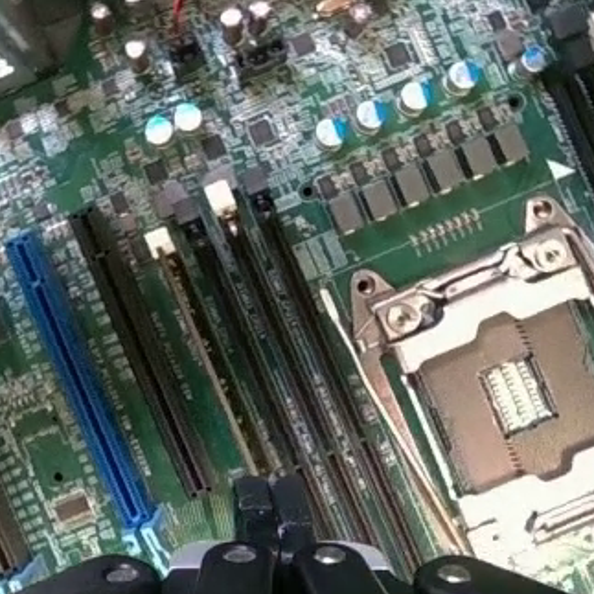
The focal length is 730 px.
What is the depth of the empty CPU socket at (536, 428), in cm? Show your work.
Real span ≈ 8.5 cm
Edge pixels: (462, 261), (580, 528)
Apparent span = √((580 - 462)² + (528 - 261)²) = 292 px
Distance from the camera = focal length × real span / apparent span = 730 × 8.5 / 292 = 21.2 cm
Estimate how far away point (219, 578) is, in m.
0.103
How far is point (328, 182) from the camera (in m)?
0.214
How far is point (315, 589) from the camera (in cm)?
10.3
